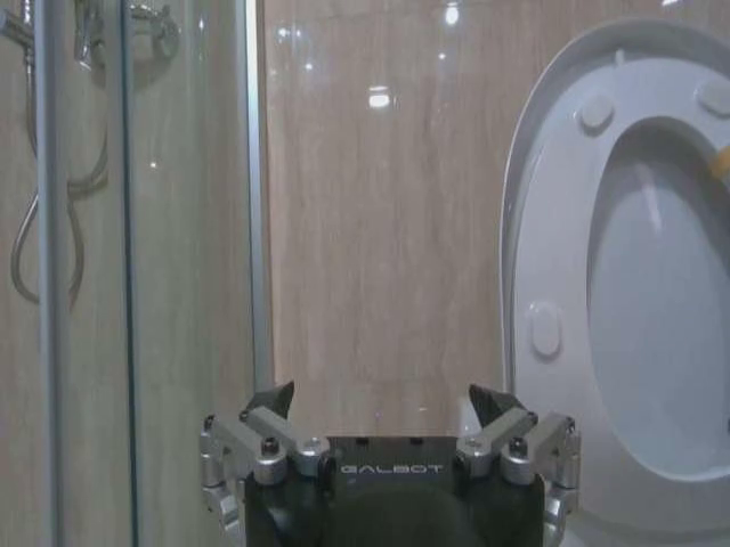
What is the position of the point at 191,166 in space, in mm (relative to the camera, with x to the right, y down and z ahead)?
(-270, -135, 572)

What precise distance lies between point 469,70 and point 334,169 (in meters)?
0.328

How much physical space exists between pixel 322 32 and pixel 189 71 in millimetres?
332

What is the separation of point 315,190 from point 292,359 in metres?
0.273

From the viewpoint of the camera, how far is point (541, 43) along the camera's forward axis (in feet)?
2.535

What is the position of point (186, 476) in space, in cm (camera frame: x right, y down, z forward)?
(-26.4, 21.5, 54.6)

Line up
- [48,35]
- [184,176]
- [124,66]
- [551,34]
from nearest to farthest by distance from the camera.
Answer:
[48,35], [124,66], [184,176], [551,34]

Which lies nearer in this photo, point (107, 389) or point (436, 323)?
point (107, 389)

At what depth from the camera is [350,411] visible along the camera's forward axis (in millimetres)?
767

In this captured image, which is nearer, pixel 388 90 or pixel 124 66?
pixel 124 66

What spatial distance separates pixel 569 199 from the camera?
0.450 metres

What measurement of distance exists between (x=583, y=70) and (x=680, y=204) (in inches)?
7.14

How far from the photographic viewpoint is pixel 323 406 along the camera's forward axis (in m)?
0.770

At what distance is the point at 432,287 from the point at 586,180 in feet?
1.197

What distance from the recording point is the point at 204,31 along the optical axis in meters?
0.637

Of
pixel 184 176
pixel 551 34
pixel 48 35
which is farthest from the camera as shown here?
pixel 551 34

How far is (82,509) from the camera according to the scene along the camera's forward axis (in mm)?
370

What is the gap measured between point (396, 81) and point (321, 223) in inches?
11.06

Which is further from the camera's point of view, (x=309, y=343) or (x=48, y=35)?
(x=309, y=343)

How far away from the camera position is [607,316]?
46.7cm

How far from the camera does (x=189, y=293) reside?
0.558m

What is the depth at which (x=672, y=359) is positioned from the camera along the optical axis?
462mm

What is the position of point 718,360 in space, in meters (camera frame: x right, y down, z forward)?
(0.444, 0.073, 0.460)
